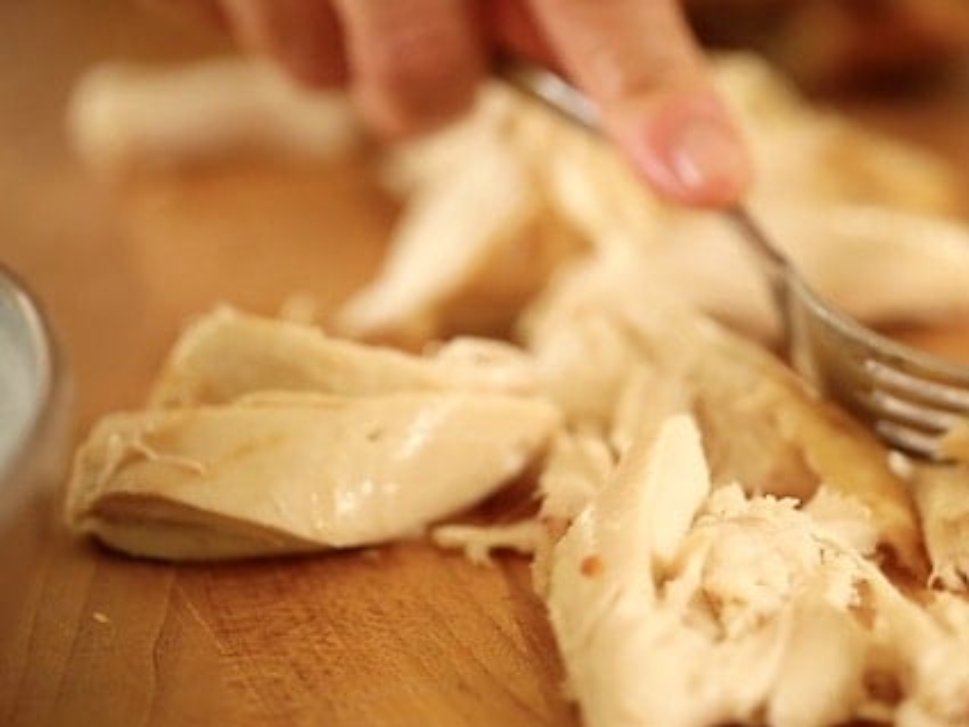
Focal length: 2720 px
1. How far away does the chicken piece at <295, 472> sit from the point where this was shot?
17.3 inches.
2. Along the viewing direction, how far away is the fork at <904, 370>?
18.1 inches.
3. Given point <356, 181> and point <215, 575>, return the one farther from the camera.
Point <356, 181>.
4. please estimate depth for point <372, 632>
16.7 inches.
